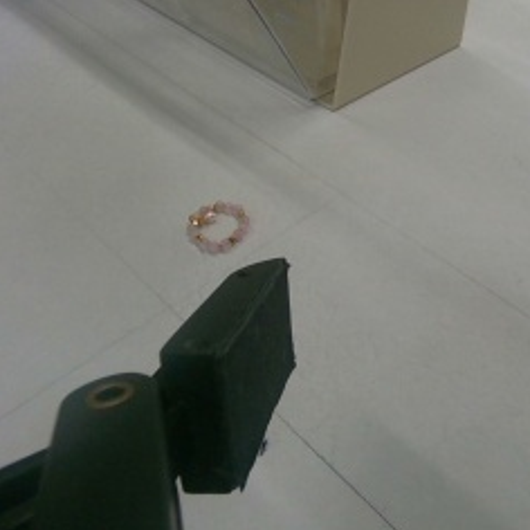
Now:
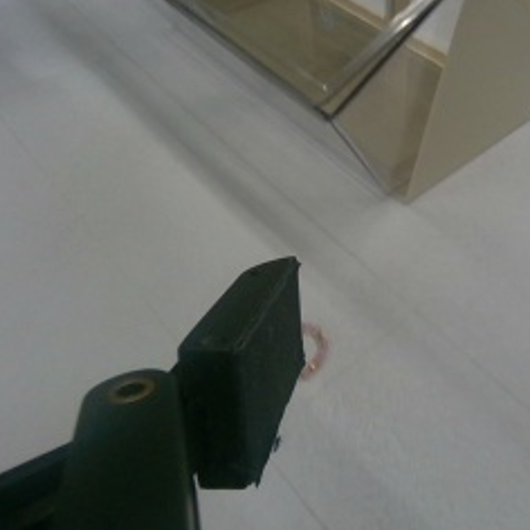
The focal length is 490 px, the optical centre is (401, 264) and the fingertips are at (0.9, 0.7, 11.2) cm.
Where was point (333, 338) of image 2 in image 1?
[255, 215]
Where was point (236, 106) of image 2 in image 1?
[163, 38]
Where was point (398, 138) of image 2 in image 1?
[321, 55]
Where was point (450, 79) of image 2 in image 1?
out of view
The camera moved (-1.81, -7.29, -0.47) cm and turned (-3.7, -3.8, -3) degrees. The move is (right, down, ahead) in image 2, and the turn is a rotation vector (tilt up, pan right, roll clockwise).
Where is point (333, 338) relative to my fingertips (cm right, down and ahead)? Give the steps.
Same point in image 1: (255, 215)
Lens distortion: small
Without the rotation = (255, 215) rotated by (3.7, 3.8, 3) degrees = (292, 177)
Disparity in y = 177 - 338 = -161 px
Pixels from centre = 177 - 264 = -87 px
Depth = (focal length * move down - pixels from centre * move ahead) / disparity = (490 * (-7.29) - (-87) * (-0.47)) / (-161) = (-3572.1 - 40.89) / (-161) = -3612.99 / (-161) = 22.4 cm
Right of the camera = (x - centre x) * depth / focal length = (333 - 401) * 22.4 / 490 = -3.1 cm
Down from the camera = (y - centre y) * depth / focal length = (338 - 264) * 22.4 / 490 = 3.4 cm
From the fingertips = (right, down, depth) - fingertips = (-3.1, 3.4, 22.4) - (0.9, 0.7, 11.2) = (-4.0, 2.7, 11.2) cm
Would the fingertips close on that exact spot? no
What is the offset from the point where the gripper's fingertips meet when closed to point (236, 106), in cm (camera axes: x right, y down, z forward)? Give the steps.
Same point in image 1: (163, 38)
Lens distortion: small
Without the rotation = (163, 38) rotated by (3.7, 3.8, 3) degrees = (208, -6)
Disparity in y = -6 - 106 = -112 px
Pixels from centre = -6 - 264 = -270 px
Depth = (focal length * move down - pixels from centre * move ahead) / disparity = (490 * (-7.29) - (-270) * (-0.47)) / (-112) = (-3572.1 - 126.9) / (-112) = -3699 / (-112) = 33.0 cm
Right of the camera = (x - centre x) * depth / focal length = (236 - 401) * 33.0 / 490 = -11.1 cm
Down from the camera = (y - centre y) * depth / focal length = (106 - 264) * 33.0 / 490 = -10.6 cm
From the fingertips = (right, down, depth) - fingertips = (-11.1, -10.6, 33.0) - (0.9, 0.7, 11.2) = (-12.0, -11.3, 21.8) cm
Would the fingertips close on that exact spot? no
